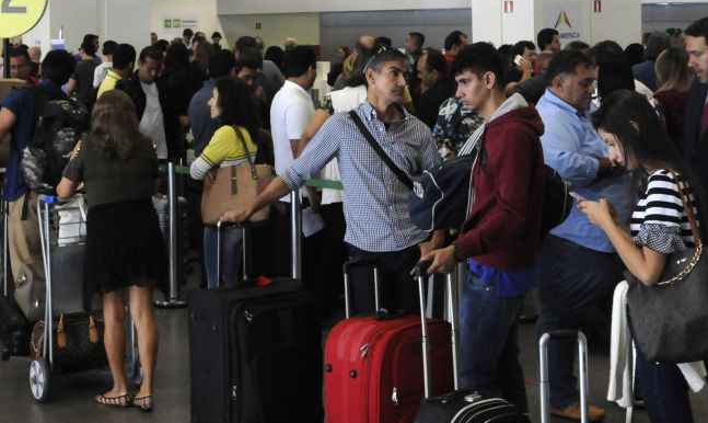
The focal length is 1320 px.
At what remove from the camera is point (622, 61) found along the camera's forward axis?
22.0 feet

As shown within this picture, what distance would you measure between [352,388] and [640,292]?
40.0 inches

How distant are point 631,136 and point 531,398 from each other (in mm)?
2282

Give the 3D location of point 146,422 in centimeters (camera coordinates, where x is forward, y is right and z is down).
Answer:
(585, -92, 93)

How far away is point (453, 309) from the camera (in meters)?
4.34

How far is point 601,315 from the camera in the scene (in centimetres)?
718

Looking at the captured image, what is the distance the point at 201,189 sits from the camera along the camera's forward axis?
8.64 m

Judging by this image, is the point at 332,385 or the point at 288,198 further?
the point at 288,198

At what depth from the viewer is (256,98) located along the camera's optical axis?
27.7 feet

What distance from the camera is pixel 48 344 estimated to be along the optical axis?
6.31 meters

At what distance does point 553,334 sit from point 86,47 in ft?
32.7

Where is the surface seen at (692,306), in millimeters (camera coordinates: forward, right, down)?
(3956, 1009, 283)

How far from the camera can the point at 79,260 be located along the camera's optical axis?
250 inches

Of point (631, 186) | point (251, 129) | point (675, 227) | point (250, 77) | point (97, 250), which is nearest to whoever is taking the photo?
point (675, 227)

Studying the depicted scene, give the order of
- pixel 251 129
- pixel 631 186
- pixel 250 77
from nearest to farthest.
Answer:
1. pixel 631 186
2. pixel 251 129
3. pixel 250 77

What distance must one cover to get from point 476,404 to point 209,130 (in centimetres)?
430

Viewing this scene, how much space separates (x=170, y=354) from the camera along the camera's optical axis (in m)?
7.19

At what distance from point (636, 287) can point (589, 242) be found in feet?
3.99

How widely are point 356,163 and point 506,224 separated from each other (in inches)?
33.0

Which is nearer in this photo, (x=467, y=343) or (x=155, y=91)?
(x=467, y=343)

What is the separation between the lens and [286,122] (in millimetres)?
7409

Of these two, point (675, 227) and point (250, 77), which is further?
point (250, 77)

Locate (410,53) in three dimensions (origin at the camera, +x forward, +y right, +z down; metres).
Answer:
(11.40, 0.49, -1.36)
